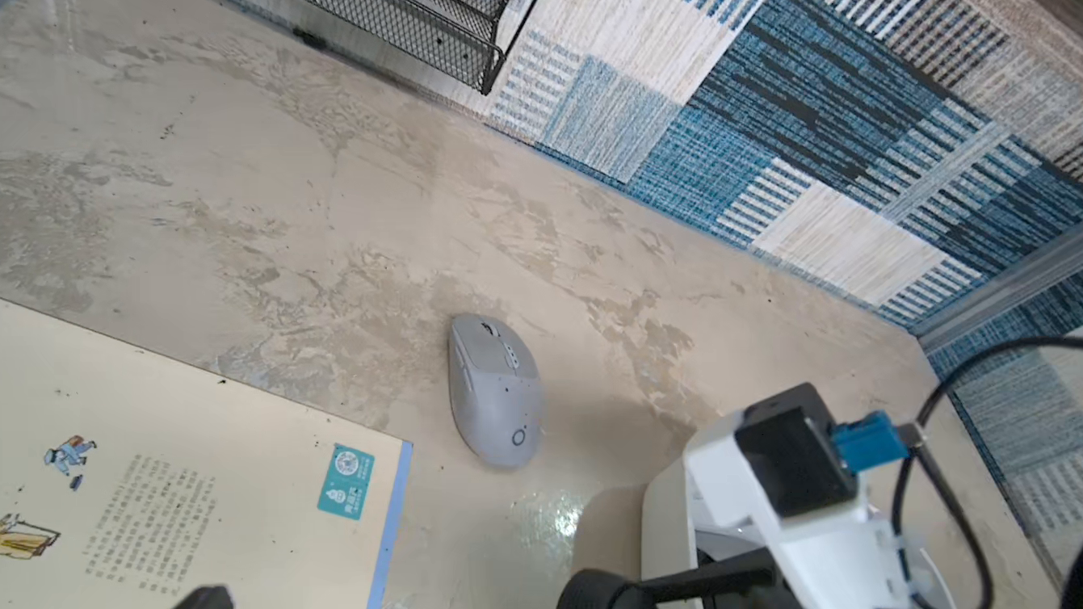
Prompt: Please estimate the real-world length of the grey mouse at (x=496, y=393), taking its longest visible dimension. Use inches.
Response: 4.0 inches

Prompt: What's the minimum gripper opening that fits around the grey mouse at (x=496, y=393), in inches?
Response: 2.5 inches

Prompt: Work out whether the grey mouse at (x=496, y=393) or the book at (x=78, y=506) is the more distant one.
Response: The grey mouse

